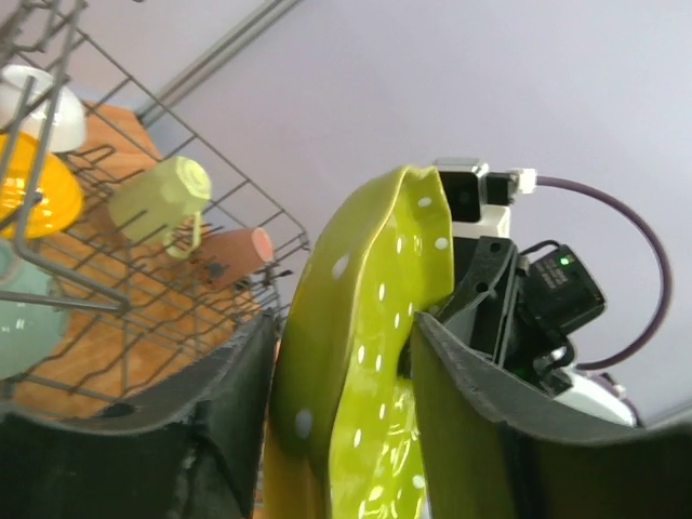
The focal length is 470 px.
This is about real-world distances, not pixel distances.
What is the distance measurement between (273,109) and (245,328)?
838 millimetres

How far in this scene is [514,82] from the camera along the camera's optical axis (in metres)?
0.81

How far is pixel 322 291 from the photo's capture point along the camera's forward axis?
0.424 feet

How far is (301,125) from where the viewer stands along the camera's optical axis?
890 millimetres

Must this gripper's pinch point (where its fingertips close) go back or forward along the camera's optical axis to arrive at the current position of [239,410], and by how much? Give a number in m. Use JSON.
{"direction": "back", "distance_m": 0.059}

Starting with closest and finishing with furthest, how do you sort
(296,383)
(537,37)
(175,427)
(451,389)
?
(175,427) < (451,389) < (296,383) < (537,37)

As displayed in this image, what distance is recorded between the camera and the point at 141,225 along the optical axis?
598 millimetres

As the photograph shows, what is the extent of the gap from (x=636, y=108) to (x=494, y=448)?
895 mm

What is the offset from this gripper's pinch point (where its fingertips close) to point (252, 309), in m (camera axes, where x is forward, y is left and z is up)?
(0.680, 0.165, -0.070)

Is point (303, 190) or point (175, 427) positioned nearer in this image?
point (175, 427)

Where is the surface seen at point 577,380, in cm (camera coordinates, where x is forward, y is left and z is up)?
(46.4, -23.3, -12.1)

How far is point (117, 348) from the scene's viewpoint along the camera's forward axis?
1.751ft

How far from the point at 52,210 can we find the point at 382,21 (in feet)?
2.14

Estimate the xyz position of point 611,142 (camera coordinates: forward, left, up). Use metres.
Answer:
(0.792, -0.453, 0.200)

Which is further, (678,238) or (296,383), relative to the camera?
(678,238)

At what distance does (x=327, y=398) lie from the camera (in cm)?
11.8

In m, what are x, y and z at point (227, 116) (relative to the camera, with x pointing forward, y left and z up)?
(0.913, 0.231, 0.280)

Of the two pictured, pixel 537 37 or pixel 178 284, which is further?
pixel 537 37

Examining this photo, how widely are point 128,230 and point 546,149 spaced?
684mm

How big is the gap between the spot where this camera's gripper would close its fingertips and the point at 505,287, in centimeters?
18.0

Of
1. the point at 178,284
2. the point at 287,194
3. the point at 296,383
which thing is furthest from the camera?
the point at 287,194

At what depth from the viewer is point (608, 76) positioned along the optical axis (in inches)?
30.54

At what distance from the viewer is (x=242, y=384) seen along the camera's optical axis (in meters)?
0.09

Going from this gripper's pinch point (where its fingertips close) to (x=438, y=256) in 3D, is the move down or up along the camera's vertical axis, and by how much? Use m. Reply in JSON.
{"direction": "up", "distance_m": 0.020}

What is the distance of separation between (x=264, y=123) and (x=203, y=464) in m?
0.89

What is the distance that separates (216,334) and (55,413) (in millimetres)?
295

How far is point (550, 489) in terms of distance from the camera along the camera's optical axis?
53 millimetres
